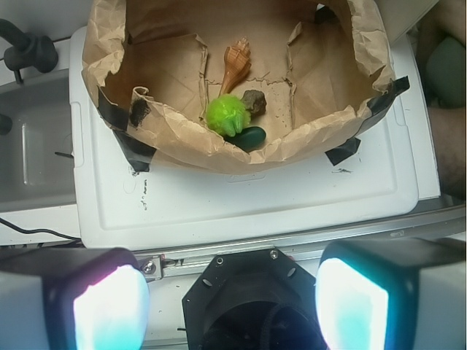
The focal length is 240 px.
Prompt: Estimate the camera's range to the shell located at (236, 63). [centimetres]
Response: roughly 27.3 cm

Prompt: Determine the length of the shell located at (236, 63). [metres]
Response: roughly 0.055 m

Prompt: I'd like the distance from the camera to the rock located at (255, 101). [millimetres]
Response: roughly 270 mm

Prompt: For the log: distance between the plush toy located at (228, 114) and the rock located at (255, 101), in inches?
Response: roughly 2.1 in

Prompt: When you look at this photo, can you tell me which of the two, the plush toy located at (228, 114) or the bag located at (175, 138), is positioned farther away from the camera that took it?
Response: the plush toy

